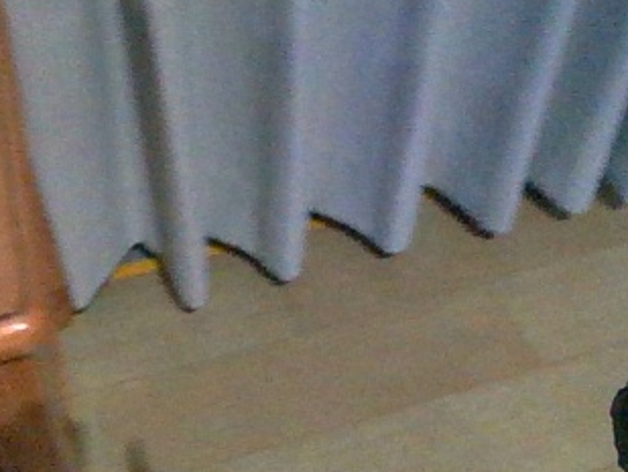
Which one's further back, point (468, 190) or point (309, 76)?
Point (468, 190), it's more distant.
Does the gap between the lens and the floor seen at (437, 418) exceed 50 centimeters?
yes
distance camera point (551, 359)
Depth: 103.7 centimeters.
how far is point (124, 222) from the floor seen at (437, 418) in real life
I'd say 44.6 centimeters.
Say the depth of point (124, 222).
Roughly 100.9 centimeters.
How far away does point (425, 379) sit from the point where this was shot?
I'd estimate 100.2 centimeters.
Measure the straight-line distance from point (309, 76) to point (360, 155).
Around 18.4 centimeters, point to point.
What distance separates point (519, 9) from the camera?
About 91.1 centimeters from the camera.
